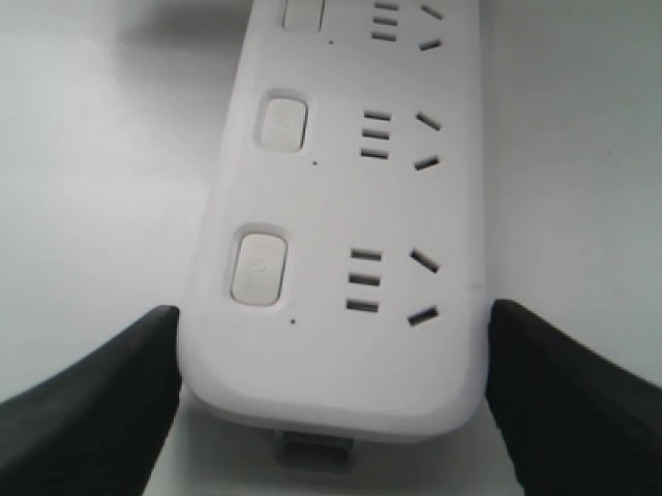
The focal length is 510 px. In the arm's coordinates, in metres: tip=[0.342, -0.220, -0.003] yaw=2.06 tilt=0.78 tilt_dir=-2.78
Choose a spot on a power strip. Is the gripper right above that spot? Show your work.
Power strip: pixel (334, 315)
Where the gripper would land: (336, 360)
Gap right in the image ~ -0.002 m
Gap up in the image ~ 0.008 m
Image right, in the arm's axes = (cos(yaw), sin(yaw)) = (cos(2.06), sin(2.06)) = (-0.470, 0.883)
Image up, in the arm's axes = (-sin(yaw), cos(yaw)) = (-0.883, -0.470)
Move = gap right * image right + gap up * image up = -0.002 * (-0.470, 0.883) + 0.008 * (-0.883, -0.470) = (-0.006, -0.006) m
Goal = tip + move = (0.342, -0.220) + (-0.006, -0.006) = (0.336, -0.226) m
Length of the move = sqrt((-0.006)**2 + (-0.006)**2) = 0.008 m
Lined up (within 0.02 m)? 0.008 < 0.02, so yes
